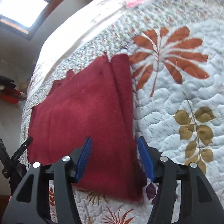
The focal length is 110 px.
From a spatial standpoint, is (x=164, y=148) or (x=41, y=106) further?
(x=41, y=106)

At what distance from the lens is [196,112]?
100mm

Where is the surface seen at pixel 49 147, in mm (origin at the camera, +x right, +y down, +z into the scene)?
(-169, 93, 236)

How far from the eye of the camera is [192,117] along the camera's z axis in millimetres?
102

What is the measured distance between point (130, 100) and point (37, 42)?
2.280 meters

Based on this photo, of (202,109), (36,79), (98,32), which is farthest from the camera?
(36,79)

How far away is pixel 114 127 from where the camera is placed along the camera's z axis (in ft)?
0.488

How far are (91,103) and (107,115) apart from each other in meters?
0.055

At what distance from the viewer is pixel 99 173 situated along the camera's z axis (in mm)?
148

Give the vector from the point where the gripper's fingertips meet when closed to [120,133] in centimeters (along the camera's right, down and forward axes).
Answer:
(0.6, -0.9, 1.4)

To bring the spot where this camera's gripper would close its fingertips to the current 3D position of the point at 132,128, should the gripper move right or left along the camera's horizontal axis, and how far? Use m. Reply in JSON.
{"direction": "right", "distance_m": 0.024}

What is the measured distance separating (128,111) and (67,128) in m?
0.145

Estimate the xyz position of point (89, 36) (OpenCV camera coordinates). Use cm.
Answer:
(-9.2, -30.4, 34.3)

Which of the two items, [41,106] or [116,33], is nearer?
[116,33]

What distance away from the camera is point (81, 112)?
207 mm

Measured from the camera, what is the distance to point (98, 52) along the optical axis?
27.7 centimetres

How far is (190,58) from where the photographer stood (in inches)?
4.31

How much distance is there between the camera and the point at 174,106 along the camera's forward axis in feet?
0.387

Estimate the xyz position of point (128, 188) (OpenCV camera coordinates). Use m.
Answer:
(0.022, 0.107, 0.118)

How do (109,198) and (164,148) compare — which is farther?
(109,198)

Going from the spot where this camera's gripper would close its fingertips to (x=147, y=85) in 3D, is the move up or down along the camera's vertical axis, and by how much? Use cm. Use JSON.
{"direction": "up", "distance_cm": 7.7}

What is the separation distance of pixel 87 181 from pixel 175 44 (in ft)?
0.921

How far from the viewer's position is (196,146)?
93mm

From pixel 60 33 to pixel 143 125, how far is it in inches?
41.03

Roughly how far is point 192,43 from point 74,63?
14.47 inches

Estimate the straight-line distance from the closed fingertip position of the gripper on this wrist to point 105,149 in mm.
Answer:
29

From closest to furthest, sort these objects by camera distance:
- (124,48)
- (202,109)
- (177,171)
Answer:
1. (177,171)
2. (202,109)
3. (124,48)
